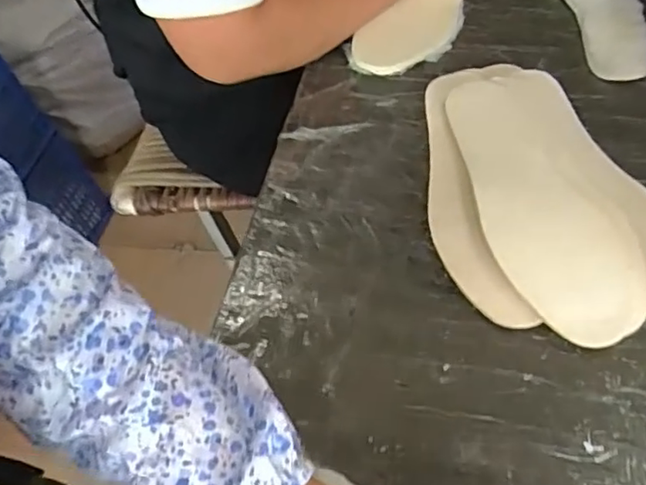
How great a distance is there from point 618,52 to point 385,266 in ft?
1.149

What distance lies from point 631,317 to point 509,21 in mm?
393

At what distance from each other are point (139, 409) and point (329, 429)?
0.164 m

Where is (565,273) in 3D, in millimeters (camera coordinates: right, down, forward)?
(185, 24, 433)

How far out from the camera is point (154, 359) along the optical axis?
30.9 cm

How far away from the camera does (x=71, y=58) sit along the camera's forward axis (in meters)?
1.490

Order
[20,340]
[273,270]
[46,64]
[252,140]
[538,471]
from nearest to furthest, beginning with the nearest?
1. [20,340]
2. [538,471]
3. [273,270]
4. [252,140]
5. [46,64]

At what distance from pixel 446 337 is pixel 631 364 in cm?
13.6

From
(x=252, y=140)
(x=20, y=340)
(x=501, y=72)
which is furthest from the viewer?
(x=252, y=140)

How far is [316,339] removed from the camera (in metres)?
0.472

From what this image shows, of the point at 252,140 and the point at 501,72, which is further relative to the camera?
the point at 252,140

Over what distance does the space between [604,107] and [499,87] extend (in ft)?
0.360

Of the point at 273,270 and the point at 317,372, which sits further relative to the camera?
the point at 273,270

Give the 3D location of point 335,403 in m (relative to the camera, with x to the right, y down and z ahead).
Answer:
(0.011, 0.114, 0.433)

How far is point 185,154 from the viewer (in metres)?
0.790

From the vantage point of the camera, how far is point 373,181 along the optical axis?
21.50 inches

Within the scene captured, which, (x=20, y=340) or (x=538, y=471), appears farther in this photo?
(x=538, y=471)

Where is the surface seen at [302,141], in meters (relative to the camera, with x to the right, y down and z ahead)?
(-0.018, -0.099, 0.582)

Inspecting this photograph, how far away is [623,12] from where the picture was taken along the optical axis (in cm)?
60.7

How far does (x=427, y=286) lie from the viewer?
47.7 centimetres

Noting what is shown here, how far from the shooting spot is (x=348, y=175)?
0.553 metres

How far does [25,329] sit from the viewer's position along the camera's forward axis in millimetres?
293

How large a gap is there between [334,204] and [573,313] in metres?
0.230
